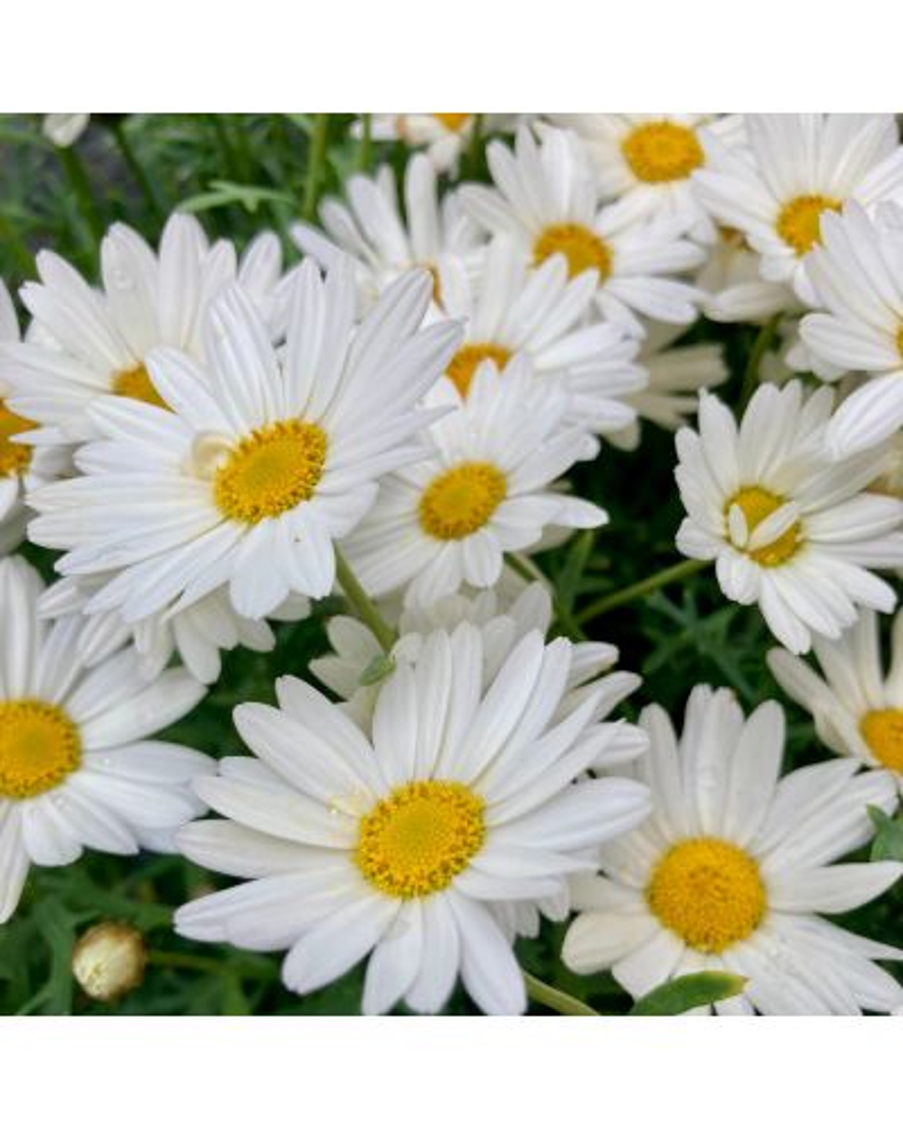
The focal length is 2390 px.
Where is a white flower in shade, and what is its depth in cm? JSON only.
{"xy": [407, 823], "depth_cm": 27.2}
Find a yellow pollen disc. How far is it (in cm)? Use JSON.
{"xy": [421, 838], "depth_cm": 26.9}
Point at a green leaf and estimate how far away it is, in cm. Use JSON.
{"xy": [689, 994], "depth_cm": 25.8}
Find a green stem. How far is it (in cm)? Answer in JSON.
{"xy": [642, 588], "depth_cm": 31.7}
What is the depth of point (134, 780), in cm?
29.4
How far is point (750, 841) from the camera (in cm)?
29.9
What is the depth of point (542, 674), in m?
0.268
